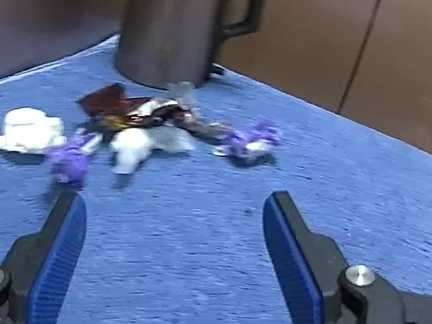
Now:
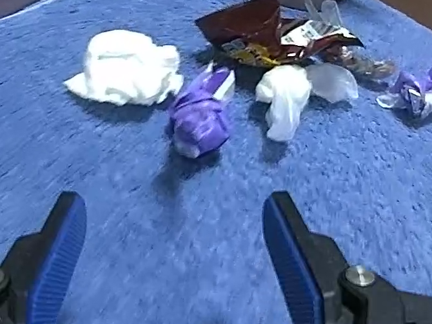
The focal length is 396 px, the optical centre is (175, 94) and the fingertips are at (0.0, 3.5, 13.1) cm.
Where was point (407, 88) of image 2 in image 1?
[233, 140]
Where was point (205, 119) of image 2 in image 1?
[71, 162]
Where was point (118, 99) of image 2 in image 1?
[22, 150]
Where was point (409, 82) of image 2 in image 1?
[235, 135]
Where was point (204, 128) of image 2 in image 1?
[70, 167]
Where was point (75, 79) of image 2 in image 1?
out of view
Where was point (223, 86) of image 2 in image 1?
[89, 143]
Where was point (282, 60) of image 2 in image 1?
[129, 125]
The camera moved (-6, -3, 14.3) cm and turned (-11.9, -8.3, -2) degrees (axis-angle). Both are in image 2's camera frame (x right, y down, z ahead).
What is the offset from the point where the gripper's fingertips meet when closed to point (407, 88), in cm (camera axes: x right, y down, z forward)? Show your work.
In image 1: (233, 140)
Lens distortion: too large to triangulate
Depth by eye ≈ 27.9 cm
Right of the camera ≈ 18.7 cm
Down from the camera ≈ -0.5 cm
Offset = (right, down, depth) − fingertips = (18.7, -0.5, 27.9) − (0.0, 3.5, 13.1) = (18.7, -4.0, 14.8) cm
Between the fingers? no
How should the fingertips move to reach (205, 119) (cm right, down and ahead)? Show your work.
In image 1: (71, 162)
Lens distortion: too large to triangulate
Depth by eye ≈ 20.9 cm
Right of the camera = (x − centre x) × depth ÷ focal length = (205 − 175) × 20.9 ÷ 396 = 1.6 cm
Down from the camera = (y − centre y) × depth ÷ focal length = (119 − 94) × 20.9 ÷ 396 = 1.3 cm
Offset = (right, down, depth) − fingertips = (1.6, 1.3, 20.9) − (0.0, 3.5, 13.1) = (1.6, -2.2, 7.8) cm
Between the fingers? no
